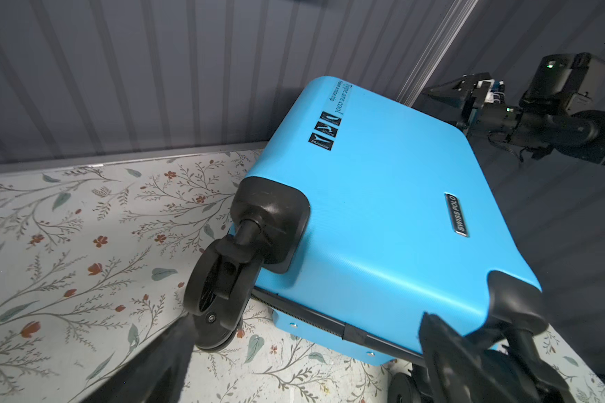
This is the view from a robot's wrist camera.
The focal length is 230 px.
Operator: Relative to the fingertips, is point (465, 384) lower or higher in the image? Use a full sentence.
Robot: In the image, point (465, 384) appears lower than the fingertips.
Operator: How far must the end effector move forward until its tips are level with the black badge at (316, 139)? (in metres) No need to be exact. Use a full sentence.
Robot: The black badge at (316, 139) lies ahead of the gripper tips, along the gripper axis, by 0.21 metres.
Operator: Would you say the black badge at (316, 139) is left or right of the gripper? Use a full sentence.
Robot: To grasp the black badge at (316, 139), the jaws have to slide right.
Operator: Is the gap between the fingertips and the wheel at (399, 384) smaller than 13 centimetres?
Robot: Nope
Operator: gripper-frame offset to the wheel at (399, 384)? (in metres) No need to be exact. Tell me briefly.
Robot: Go 0.12 metres right, 0.24 metres down and 0.10 metres forward.
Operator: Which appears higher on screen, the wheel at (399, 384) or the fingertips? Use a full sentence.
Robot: In the photo, the fingertips appear higher than the wheel at (399, 384).
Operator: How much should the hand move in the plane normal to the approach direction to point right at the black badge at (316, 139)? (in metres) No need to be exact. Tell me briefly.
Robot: Move the gripper 0.02 metres right and 0.02 metres up.
